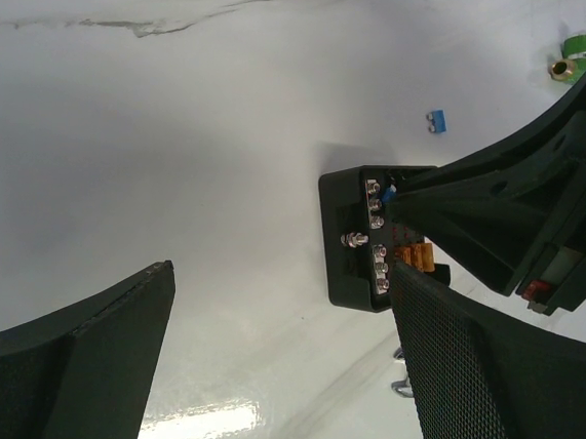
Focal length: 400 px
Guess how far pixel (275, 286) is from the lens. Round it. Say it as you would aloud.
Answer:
Twenty-three centimetres
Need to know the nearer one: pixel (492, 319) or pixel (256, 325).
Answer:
Pixel (492, 319)
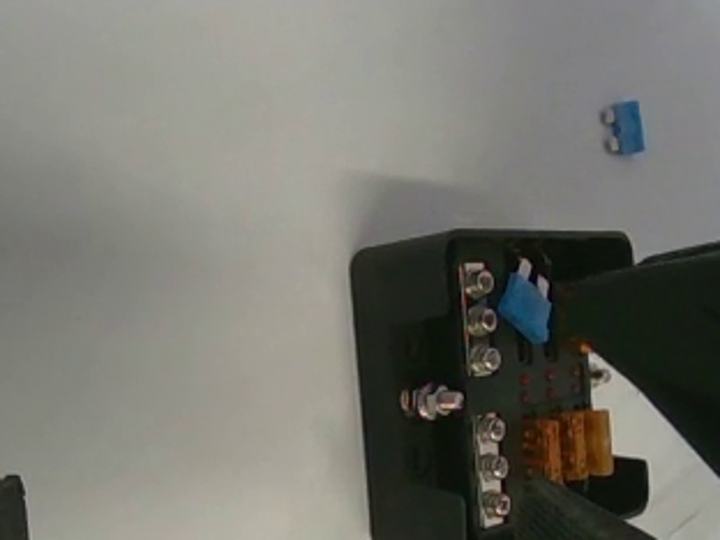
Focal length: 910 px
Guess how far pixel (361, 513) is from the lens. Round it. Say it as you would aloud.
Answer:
Twenty-four centimetres
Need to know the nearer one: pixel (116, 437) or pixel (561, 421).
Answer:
Pixel (116, 437)
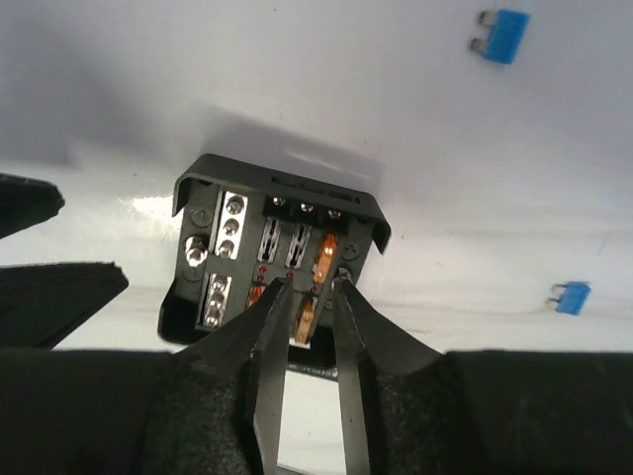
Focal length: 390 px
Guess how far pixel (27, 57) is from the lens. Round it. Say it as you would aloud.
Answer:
Fifteen centimetres
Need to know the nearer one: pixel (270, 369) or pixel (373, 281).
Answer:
Pixel (270, 369)
